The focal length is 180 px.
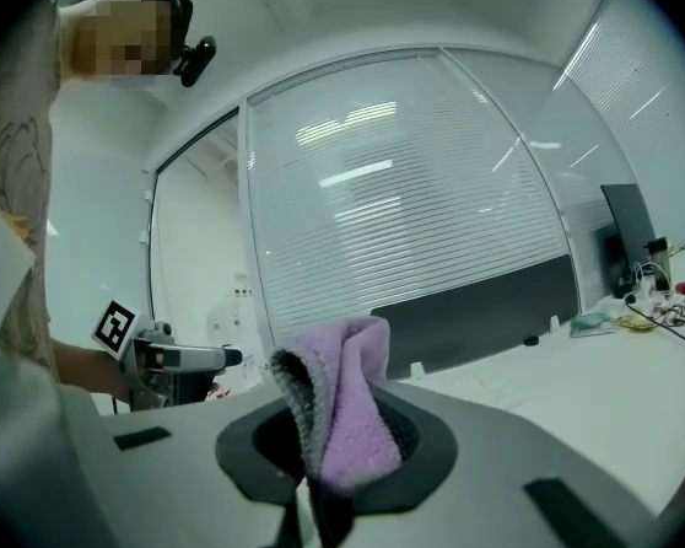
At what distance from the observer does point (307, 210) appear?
2.260 ft

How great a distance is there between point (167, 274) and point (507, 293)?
2196 mm

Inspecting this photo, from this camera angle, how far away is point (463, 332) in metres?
0.499

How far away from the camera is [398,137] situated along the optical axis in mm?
651

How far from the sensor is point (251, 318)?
194.3cm

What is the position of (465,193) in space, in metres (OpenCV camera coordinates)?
(0.442, -0.294, 0.578)

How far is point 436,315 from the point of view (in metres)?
0.519

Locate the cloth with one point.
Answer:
[343, 397]

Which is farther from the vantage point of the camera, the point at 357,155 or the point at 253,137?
the point at 253,137

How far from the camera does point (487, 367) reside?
0.425 metres

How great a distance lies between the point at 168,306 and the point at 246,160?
1.346 meters

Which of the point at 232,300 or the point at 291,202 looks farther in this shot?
the point at 232,300

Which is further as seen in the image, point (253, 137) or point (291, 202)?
point (253, 137)

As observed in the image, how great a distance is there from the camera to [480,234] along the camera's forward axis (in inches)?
21.87

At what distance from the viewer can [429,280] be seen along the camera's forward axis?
57.8 cm

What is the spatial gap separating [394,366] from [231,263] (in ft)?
7.663

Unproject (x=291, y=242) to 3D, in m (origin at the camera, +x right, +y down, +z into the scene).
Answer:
(-0.192, -0.120, 0.686)

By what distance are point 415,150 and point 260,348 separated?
2174 mm
